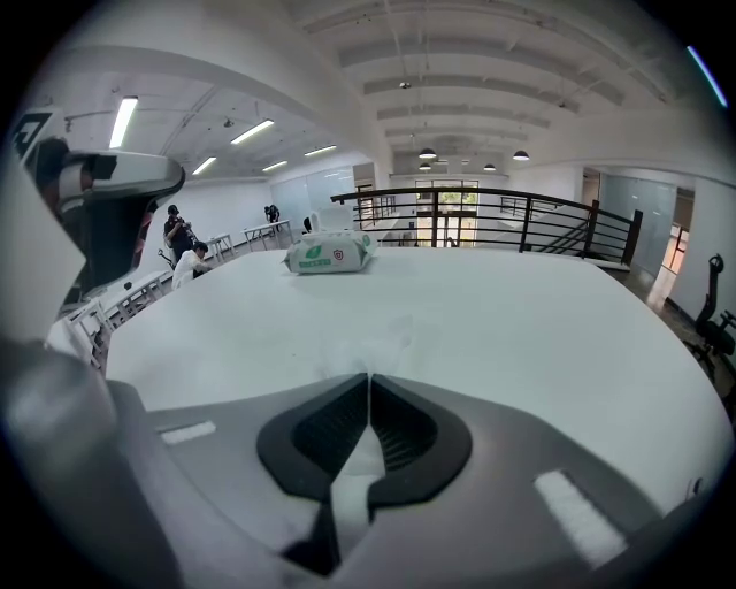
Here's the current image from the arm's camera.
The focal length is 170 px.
<question>Which lies at a shorter distance from the camera: point [469, 349] or the pack at [329, 253]?</question>
<answer>Point [469, 349]</answer>
<question>Please give distance of point [368, 266] from the wipe at [362, 345].</question>
<answer>Approximately 0.207 m</answer>
<question>How far does the camera sit from point [395, 368]?</question>
<answer>Approximately 0.137 m</answer>
<question>At what distance from the camera does the wipe at [362, 345] appear?</question>
<answer>Approximately 0.164 m</answer>
<question>Tell me by how much point [250, 288] is farther from the camera than point [270, 349].</question>
<answer>Approximately 0.151 m</answer>
<question>What depth does the camera see point [368, 266] at?</question>
<answer>Approximately 0.345 m</answer>
<question>How far from the camera would you say point [354, 311] is?</question>
<answer>Approximately 0.217 m</answer>
<question>How far does the pack at [329, 253] sit from point [250, 288]?</question>
<answer>Approximately 0.188 m</answer>
